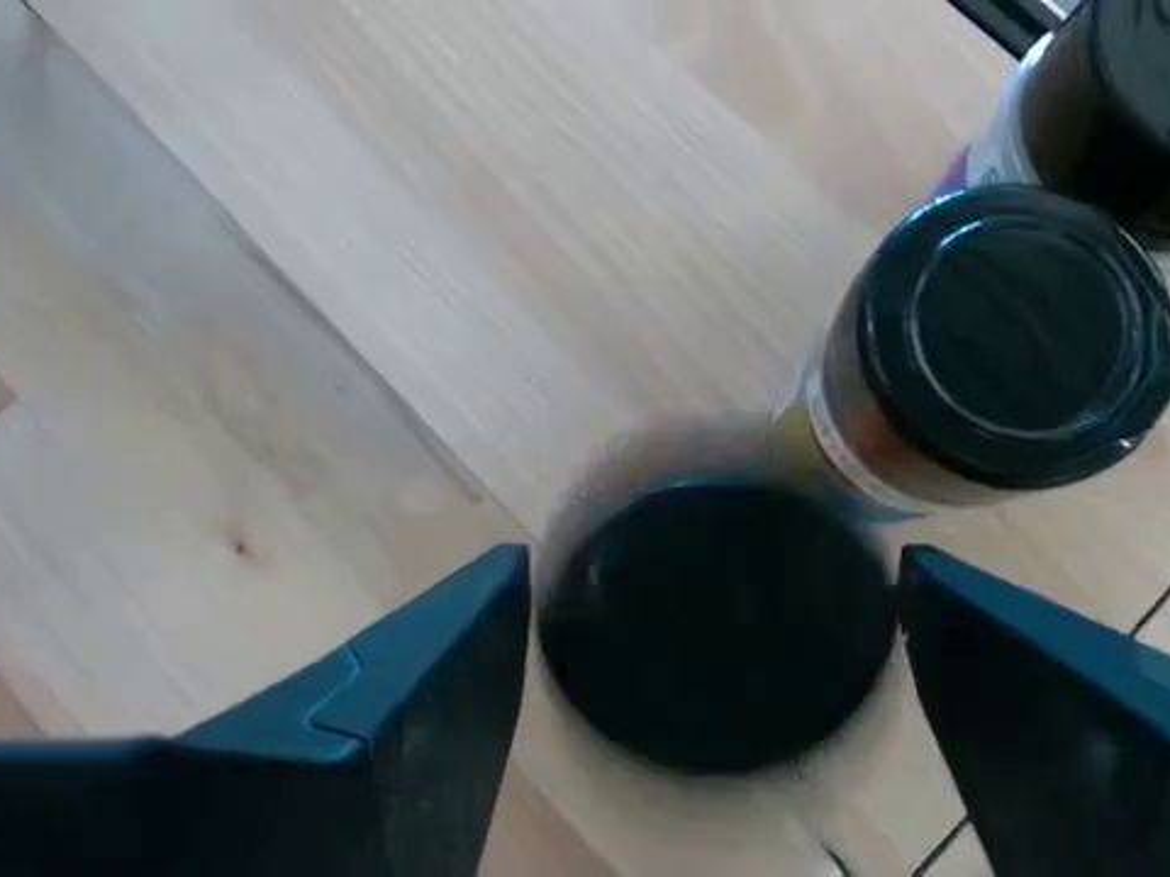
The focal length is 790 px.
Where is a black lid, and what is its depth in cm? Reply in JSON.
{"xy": [1015, 320], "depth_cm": 10.6}
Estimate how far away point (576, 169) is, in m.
0.224
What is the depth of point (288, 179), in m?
0.225
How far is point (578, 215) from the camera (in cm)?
22.2
